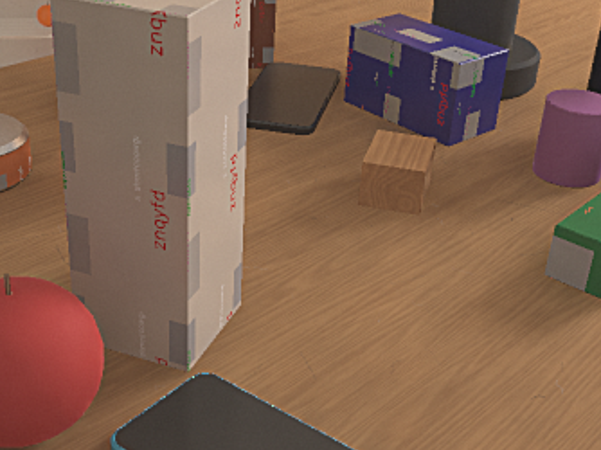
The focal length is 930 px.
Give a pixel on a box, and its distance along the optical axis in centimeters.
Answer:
(425,78), 76.6 centimeters

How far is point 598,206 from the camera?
608mm

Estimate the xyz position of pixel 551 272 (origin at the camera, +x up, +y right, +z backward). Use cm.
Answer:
(-3.0, 16.0, -59.6)

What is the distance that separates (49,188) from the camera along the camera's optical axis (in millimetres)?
666

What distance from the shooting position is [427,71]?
76.2 centimetres

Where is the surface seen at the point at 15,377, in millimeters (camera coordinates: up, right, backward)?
(-65, -122, -393)

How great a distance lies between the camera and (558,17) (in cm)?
112.8

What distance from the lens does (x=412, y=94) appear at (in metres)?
0.782

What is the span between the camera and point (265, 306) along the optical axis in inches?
21.65

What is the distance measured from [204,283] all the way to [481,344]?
164 millimetres

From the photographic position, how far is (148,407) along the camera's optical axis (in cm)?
45.4

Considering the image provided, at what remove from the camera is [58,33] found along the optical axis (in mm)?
424
